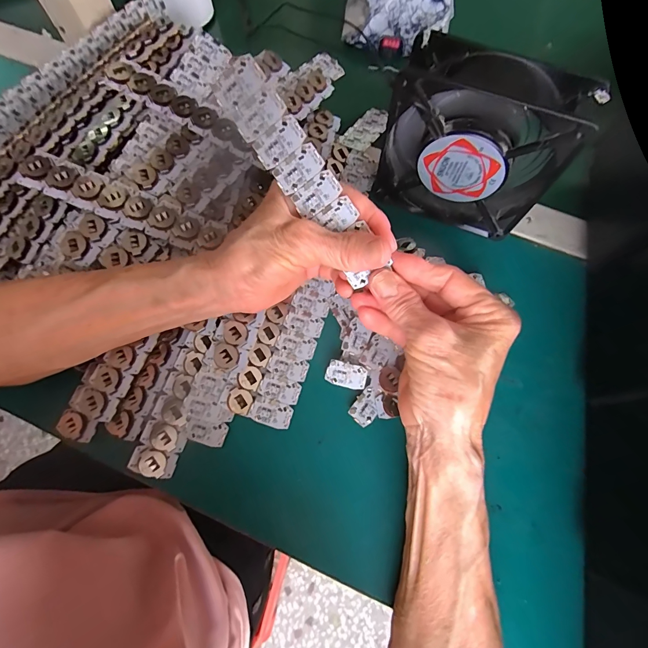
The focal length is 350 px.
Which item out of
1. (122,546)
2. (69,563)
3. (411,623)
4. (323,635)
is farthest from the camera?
(323,635)

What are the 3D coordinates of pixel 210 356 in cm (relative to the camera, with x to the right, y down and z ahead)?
(-8.4, 2.4, 25.9)

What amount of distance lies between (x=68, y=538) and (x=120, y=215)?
277mm

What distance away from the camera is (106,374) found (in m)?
0.253

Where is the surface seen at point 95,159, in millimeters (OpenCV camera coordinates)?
(-181, -130, 277)

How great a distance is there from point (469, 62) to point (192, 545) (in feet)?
1.542

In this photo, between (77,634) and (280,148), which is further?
(77,634)

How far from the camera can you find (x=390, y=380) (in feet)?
0.852

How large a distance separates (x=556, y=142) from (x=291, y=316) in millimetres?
209

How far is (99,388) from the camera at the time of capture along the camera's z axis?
0.820 ft

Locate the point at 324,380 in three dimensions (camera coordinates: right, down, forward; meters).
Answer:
(0.000, 0.043, 0.268)

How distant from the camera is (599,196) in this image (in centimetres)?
32.4

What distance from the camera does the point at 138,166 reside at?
0.273 m

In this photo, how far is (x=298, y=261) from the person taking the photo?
0.211 metres

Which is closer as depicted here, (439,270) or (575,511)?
(439,270)

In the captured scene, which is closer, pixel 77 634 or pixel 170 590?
pixel 77 634

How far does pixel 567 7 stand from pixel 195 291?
1.922 feet

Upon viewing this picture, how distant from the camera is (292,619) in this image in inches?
33.27

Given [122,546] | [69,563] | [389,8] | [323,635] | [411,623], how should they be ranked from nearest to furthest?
[411,623] → [69,563] → [122,546] → [389,8] → [323,635]

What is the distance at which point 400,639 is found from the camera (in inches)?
7.99

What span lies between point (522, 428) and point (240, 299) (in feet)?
0.732

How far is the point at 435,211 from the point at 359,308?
0.485 ft

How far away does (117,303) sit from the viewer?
0.731ft
